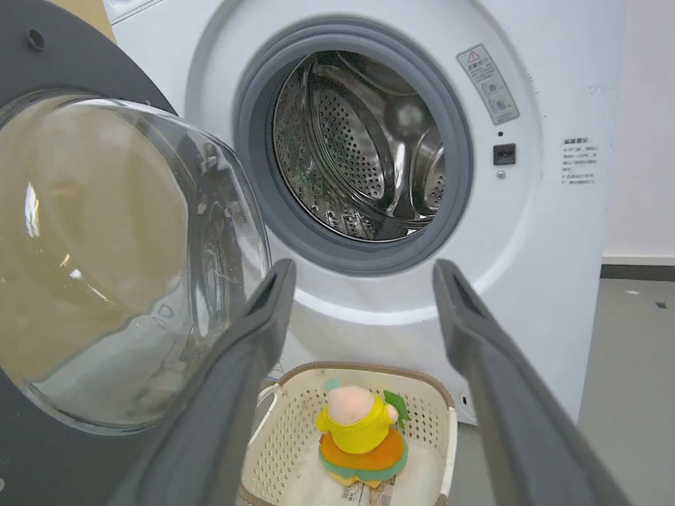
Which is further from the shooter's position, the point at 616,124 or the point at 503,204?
the point at 503,204

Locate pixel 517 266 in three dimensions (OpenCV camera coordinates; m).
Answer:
(0.216, 0.016, 0.399)

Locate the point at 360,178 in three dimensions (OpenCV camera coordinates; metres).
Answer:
(0.060, -0.190, 0.872)

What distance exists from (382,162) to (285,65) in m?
0.436

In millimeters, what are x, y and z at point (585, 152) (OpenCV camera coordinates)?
(237, -97, 311)

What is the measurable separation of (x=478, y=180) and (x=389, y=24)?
0.193 meters

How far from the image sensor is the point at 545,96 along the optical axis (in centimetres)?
30.5

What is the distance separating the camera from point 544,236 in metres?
0.368

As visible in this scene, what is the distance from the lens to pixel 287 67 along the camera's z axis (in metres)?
0.433

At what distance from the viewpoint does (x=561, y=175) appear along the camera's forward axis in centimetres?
33.0

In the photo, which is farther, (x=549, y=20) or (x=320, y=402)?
(x=320, y=402)

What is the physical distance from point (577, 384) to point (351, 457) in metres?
0.349

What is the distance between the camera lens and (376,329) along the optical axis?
0.550 meters

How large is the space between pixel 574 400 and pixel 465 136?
0.399 meters

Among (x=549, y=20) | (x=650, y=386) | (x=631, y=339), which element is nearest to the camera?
(x=549, y=20)

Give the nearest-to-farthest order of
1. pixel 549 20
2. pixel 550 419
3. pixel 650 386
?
pixel 550 419
pixel 549 20
pixel 650 386

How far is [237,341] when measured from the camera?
0.080m

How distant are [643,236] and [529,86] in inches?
27.68

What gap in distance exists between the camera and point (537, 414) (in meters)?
0.063

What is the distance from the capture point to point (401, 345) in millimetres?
543

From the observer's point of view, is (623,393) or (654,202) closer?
(623,393)

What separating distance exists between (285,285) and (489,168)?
0.348 metres

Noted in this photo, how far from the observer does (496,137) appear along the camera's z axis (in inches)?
14.05
